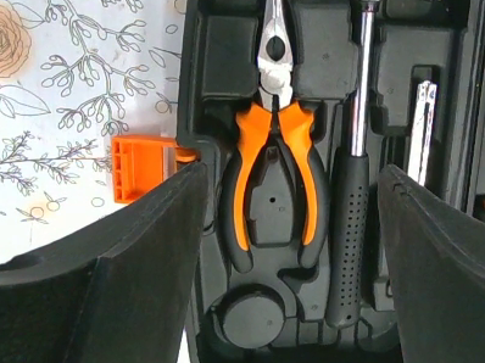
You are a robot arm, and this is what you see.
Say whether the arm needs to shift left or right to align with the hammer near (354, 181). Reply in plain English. From the hand's current position, the hammer near (354, 181) is to the right.
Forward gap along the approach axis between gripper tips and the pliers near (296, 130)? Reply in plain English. Ignoring sideways offset, the pliers near (296, 130) is ahead of the fingertips along the approach axis by 6.5 cm.
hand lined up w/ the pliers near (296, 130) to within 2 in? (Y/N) N
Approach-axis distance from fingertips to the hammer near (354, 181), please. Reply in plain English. To be level with the hammer near (354, 181), the gripper must still advance 5.4 cm.
